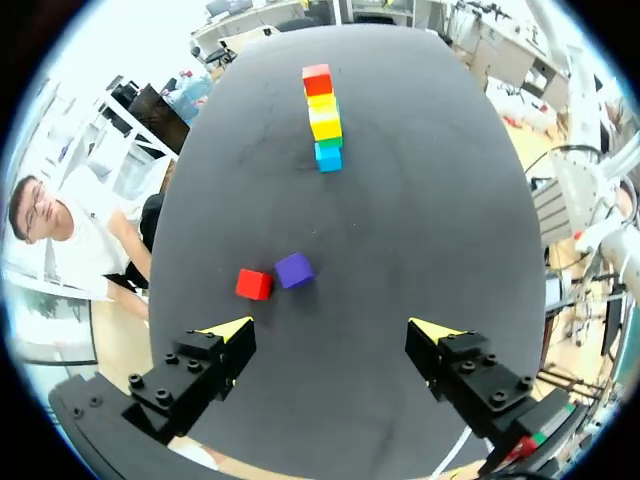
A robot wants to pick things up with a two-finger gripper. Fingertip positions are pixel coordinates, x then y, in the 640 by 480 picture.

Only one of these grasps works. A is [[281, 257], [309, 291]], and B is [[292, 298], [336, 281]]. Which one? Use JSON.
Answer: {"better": "A", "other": "slips"}

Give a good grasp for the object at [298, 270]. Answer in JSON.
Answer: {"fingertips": [[277, 282], [319, 261]]}

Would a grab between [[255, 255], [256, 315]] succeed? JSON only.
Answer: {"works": true}

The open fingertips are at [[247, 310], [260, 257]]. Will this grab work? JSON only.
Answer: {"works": true}

